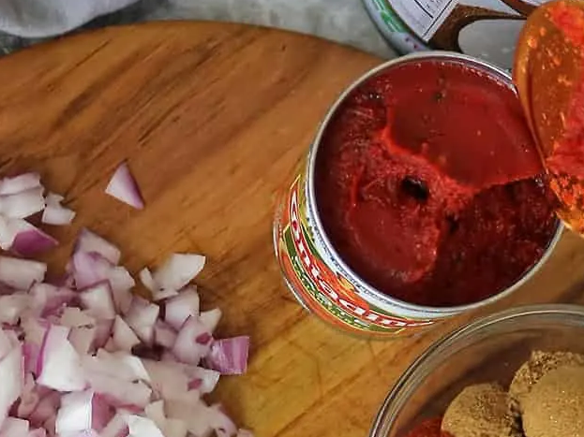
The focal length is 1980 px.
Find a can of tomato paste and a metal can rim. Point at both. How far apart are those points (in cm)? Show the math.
Can of tomato paste: pixel (417, 199), depth: about 41.5 cm
Metal can rim: pixel (320, 226), depth: about 41.7 cm
Difference in the image plane: about 2.1 cm
Depth difference = 41.7 - 41.5 = 0.2 cm
Distance = sqrt(difference in the image plane^2 + depth difference^2) = sqrt(2.1^2 + 0.2^2) = 2.1 cm
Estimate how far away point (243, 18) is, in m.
0.48
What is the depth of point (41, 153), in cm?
46.5
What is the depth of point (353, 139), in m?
0.42
